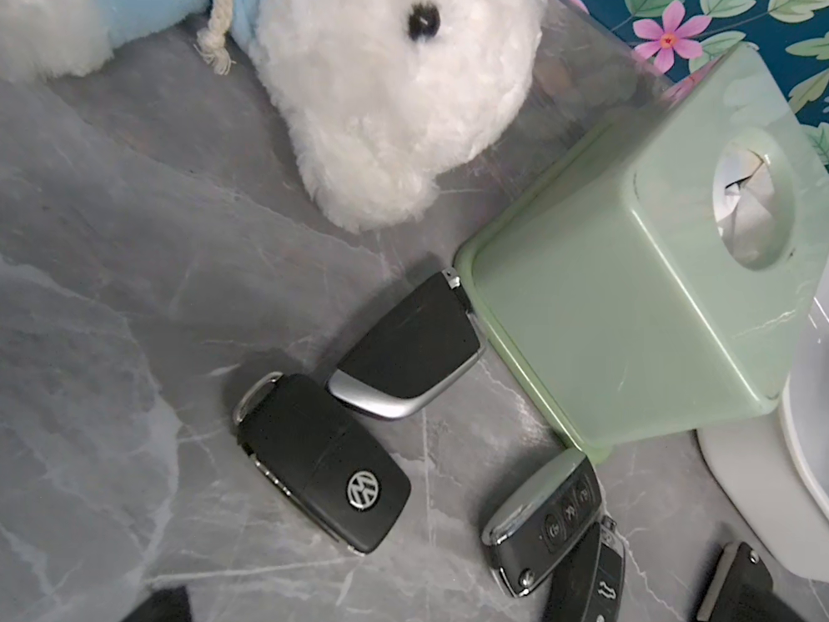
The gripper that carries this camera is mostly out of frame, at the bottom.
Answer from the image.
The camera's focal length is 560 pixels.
Is the black car key seen at (307, 443) found on the right side of the jaws from the camera's view? Yes or no?
Answer: no
How much does the wrist need to advance for the fingertips to be even with the black car key seen at (307, 443)? Reply in plain English.
Answer: It's 3.5 in.
